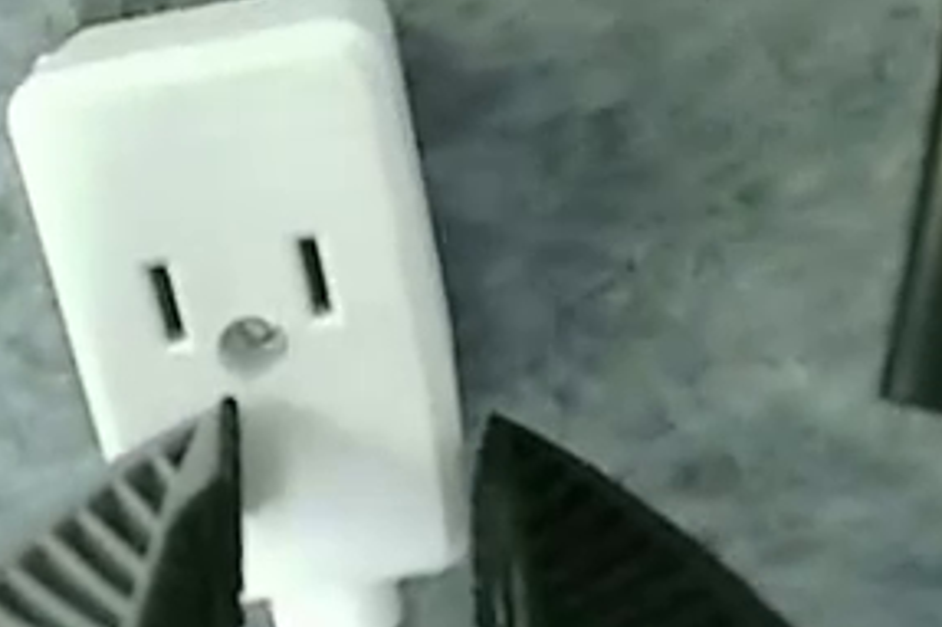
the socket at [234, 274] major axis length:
45 millimeters
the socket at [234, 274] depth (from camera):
110 millimeters
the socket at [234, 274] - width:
28 millimeters
